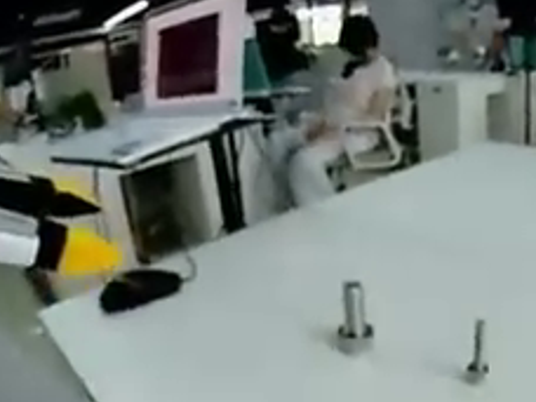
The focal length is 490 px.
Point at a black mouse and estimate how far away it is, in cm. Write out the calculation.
Pixel: (130, 290)
Opposite edges: (99, 301), (177, 273)
Apparent span = sqrt((177 - 99)**2 + (301 - 273)**2) = 83 px
Actual span ~ 10.8 cm
Distance from the camera = focal length * actual span / apparent span = 490 * 10.8 / 83 = 63.8 cm
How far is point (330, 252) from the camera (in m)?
0.694
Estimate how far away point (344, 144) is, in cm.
235.7
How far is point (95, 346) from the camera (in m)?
0.518
